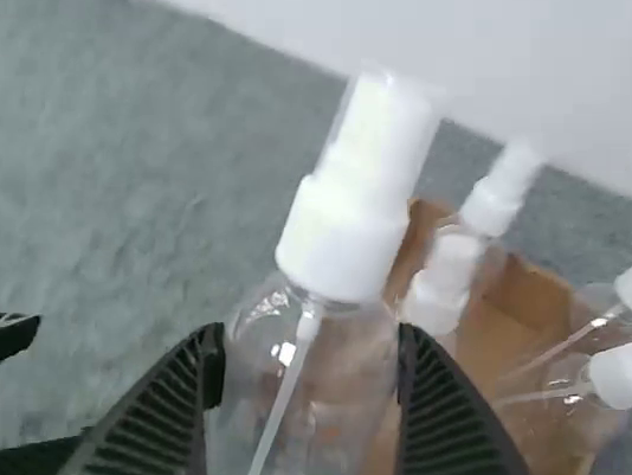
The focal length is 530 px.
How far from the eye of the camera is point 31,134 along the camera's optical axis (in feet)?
1.33

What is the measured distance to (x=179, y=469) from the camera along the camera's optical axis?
0.08 metres

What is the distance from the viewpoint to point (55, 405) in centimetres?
28.9

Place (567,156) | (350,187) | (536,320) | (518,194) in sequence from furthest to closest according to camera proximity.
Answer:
(567,156) → (536,320) → (518,194) → (350,187)

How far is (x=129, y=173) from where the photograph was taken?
1.281 feet

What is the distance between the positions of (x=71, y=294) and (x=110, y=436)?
266 millimetres

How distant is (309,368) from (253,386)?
1.3 cm

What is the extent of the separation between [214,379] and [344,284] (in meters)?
0.04

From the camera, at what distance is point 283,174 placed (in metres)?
0.40

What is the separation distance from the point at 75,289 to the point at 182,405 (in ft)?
0.86

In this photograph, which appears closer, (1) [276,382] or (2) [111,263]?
(1) [276,382]

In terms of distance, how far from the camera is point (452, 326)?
207 millimetres

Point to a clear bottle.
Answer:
(298, 400)

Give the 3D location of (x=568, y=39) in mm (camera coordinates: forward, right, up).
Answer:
(372, 176, 138)

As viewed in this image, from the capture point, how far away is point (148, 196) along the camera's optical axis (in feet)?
1.25

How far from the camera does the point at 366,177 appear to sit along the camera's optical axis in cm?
9.3

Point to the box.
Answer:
(529, 307)

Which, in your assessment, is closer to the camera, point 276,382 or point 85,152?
point 276,382

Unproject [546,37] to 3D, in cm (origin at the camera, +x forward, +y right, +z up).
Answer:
(37.8, 16.3, 14.2)
